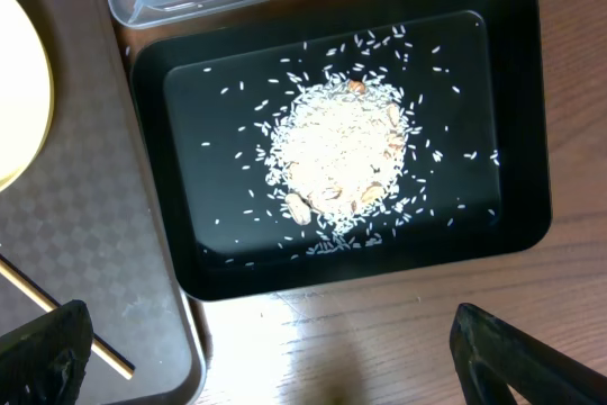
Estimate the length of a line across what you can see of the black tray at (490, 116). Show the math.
Physical span ≈ 27.8 cm
Edges: (154, 174), (544, 110)
Span in pixels = √((544 − 154)² + (174 − 110)²) = 395 px
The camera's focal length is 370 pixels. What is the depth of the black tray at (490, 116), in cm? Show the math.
Depth = focal length × physical span / span in pixels = 370 × 27.8 / 395 = 26.0 cm
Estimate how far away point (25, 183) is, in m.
0.30
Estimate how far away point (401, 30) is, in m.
0.27
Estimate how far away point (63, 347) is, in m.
0.08
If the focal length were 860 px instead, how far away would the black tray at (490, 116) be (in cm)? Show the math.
Depth = focal length × physical span / span in pixels = 860 × 27.8 / 395 = 60.5 cm
